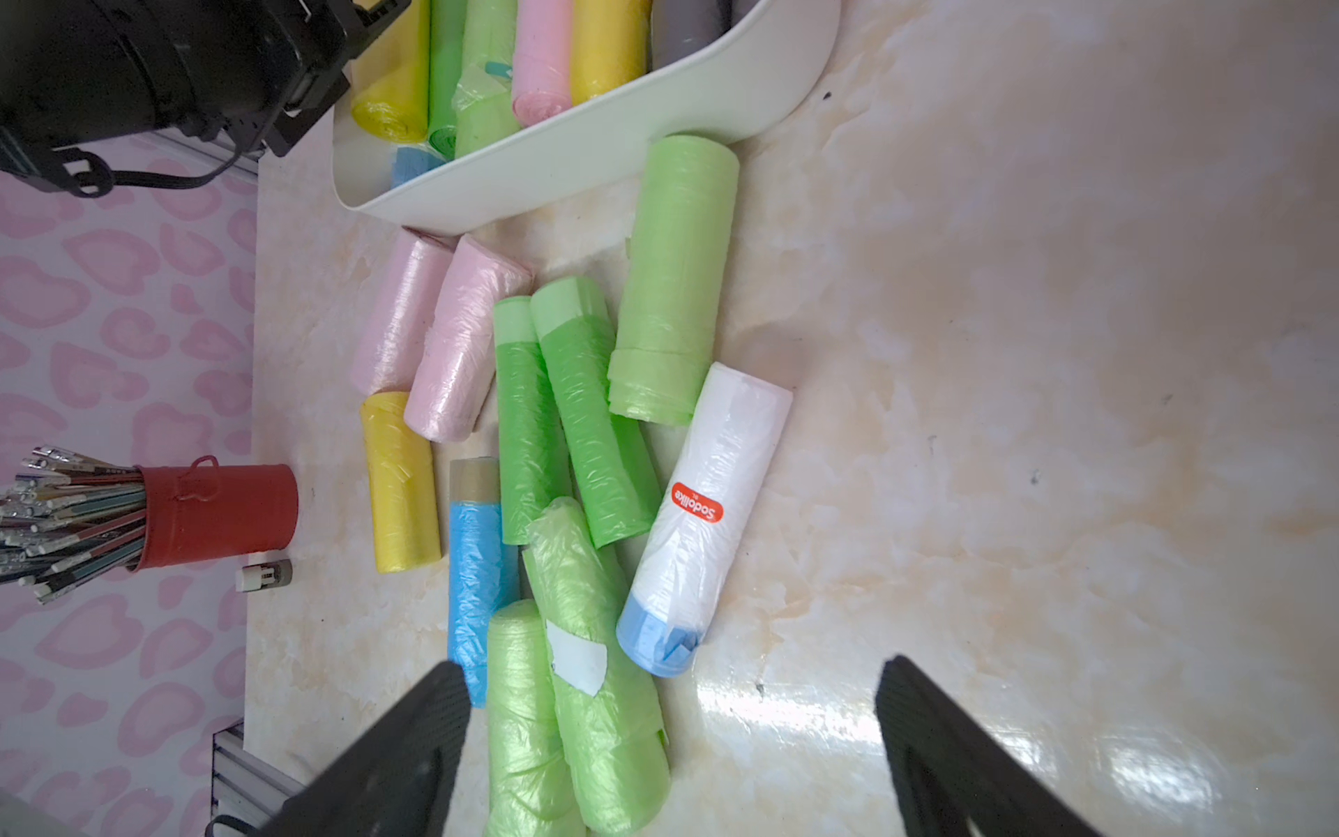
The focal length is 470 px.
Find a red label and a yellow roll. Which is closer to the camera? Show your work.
Red label: at (690, 501), depth ≈ 22.4 cm
Yellow roll: at (402, 483), depth ≈ 35.8 cm
Comparison: 22.4 < 35.8
Answer: red label
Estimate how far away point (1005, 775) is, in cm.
6.4
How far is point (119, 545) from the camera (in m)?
0.408
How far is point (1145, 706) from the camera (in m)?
0.171
